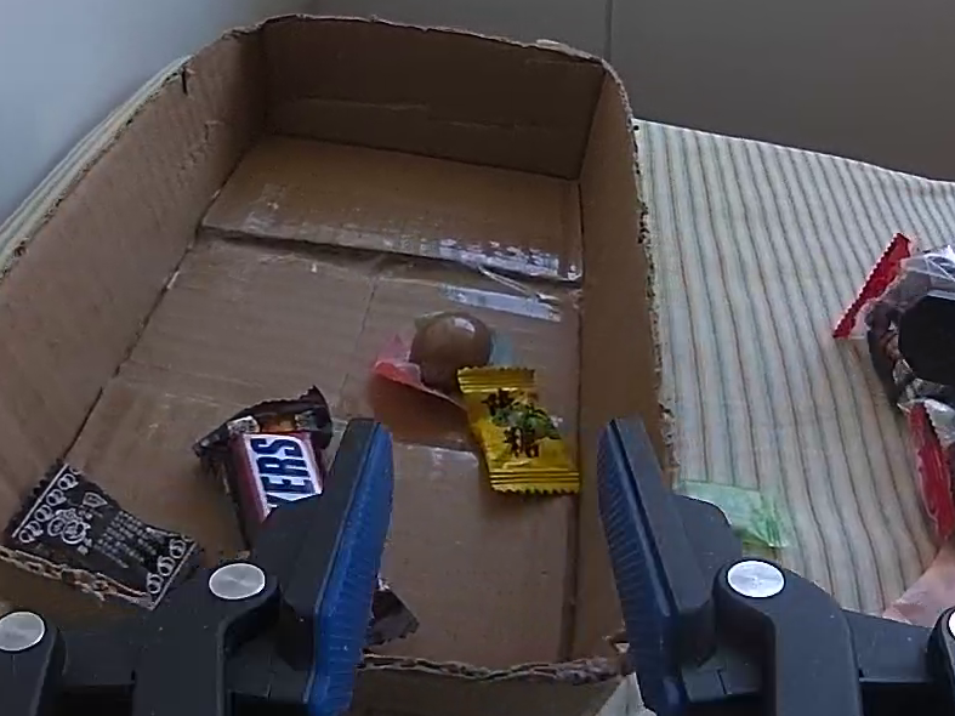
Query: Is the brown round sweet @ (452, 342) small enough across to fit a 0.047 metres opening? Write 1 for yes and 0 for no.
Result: 1
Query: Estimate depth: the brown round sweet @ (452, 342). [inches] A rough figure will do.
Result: roughly 9 inches
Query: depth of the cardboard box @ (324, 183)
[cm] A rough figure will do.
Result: roughly 32 centimetres
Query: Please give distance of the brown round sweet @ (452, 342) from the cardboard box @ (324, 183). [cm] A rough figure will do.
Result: roughly 12 centimetres
